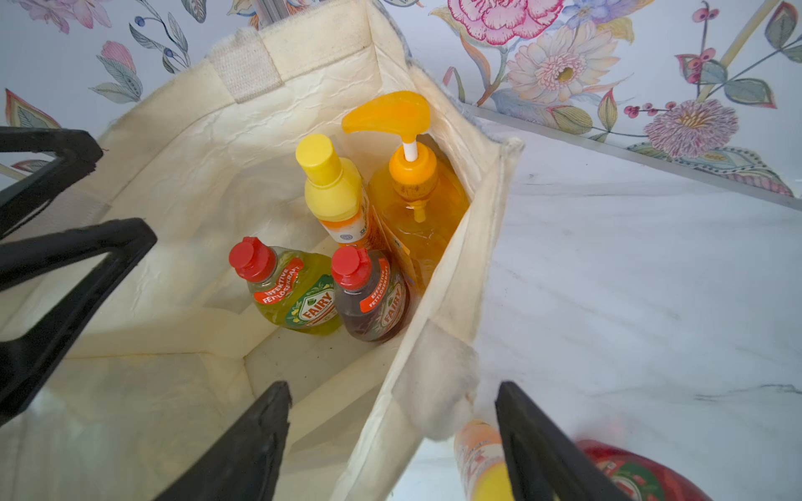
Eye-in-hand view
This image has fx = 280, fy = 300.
Q1. Find x, y, z, in m, such that the dark-red bottle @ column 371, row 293 is at the fingertip point plus (x, y, z) along the camera axes x right, y down, z forward.
A1. [-0.016, -0.011, 0.128]

